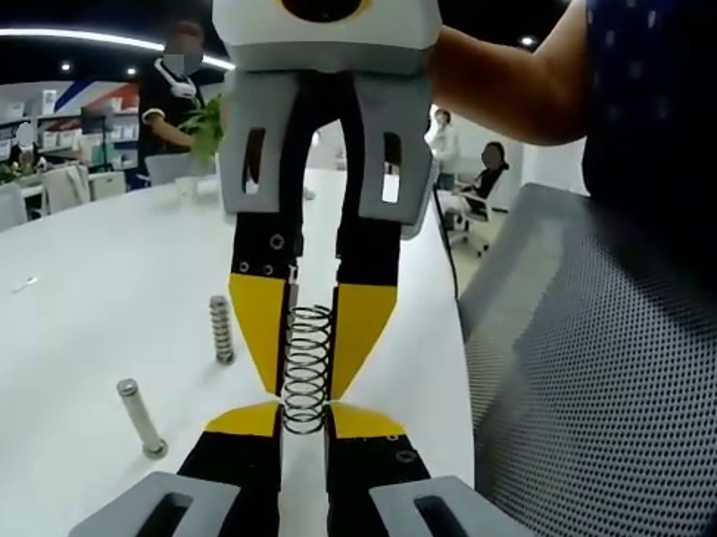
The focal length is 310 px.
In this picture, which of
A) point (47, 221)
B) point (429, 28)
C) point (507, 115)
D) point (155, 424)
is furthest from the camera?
point (47, 221)

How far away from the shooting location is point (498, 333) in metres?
0.289

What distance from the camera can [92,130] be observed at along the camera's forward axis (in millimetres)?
2297

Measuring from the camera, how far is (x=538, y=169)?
12.399 feet

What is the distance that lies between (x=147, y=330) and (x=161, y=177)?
1.221 meters

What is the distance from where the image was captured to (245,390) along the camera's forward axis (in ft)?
0.674

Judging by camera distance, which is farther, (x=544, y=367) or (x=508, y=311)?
(x=508, y=311)

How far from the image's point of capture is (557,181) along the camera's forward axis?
130.40 inches

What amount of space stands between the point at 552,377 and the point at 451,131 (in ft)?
13.701

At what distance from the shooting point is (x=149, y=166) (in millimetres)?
1118

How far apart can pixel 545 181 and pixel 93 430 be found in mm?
4595

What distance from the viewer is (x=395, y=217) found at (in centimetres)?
11.1

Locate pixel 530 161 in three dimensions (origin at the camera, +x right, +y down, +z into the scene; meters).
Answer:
(2.652, -1.551, 3.990)

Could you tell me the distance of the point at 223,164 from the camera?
0.105m

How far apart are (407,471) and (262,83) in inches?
5.56

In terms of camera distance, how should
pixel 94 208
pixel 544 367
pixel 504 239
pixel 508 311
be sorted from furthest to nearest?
pixel 94 208 > pixel 504 239 > pixel 508 311 > pixel 544 367

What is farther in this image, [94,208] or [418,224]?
[94,208]

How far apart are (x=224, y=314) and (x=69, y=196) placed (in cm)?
273.2

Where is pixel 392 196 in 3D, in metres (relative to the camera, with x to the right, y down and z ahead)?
(0.013, -0.026, 0.112)

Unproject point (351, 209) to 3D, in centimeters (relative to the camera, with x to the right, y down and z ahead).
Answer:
(-0.2, -2.1, 11.1)

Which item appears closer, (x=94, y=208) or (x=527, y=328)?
(x=527, y=328)

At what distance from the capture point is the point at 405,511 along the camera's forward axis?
4.9 centimetres

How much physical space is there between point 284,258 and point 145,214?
78.3 cm
